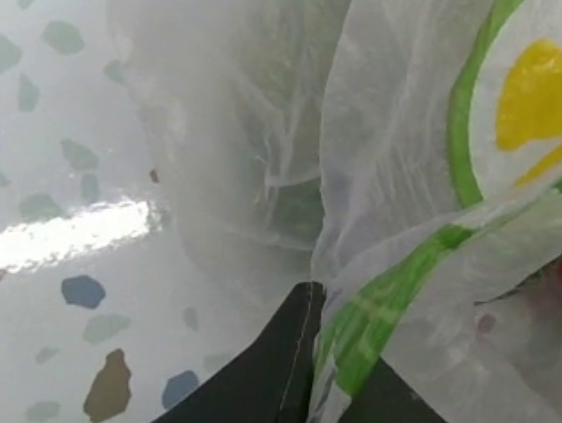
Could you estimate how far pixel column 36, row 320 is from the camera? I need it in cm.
Depth: 26.4 centimetres.
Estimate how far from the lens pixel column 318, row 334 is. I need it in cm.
Depth: 11.7 centimetres.
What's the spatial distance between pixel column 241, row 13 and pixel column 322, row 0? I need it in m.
About 0.031 metres, straight-line.
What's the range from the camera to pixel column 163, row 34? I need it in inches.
Maybe 10.7 inches.
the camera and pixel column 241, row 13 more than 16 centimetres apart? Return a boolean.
True
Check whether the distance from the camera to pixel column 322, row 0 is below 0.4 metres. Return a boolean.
True
